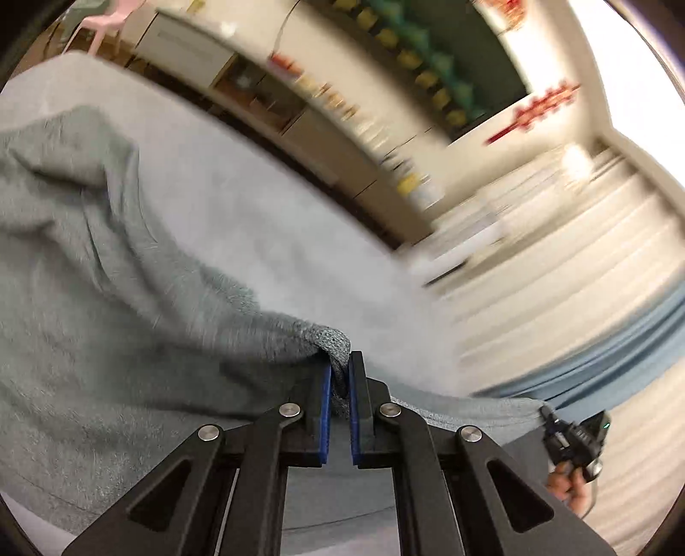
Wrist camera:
- extra camera distance the pale tabletop @ 266,231 compared to the spot at pixel 215,231: 0.065 metres
- camera-nearest of the spot at pixel 118,279 and the spot at pixel 221,241: The spot at pixel 118,279
- the spot at pixel 424,137 z distance from camera: 1.588 metres
- camera depth of the spot at pixel 308,178: 1.534 metres
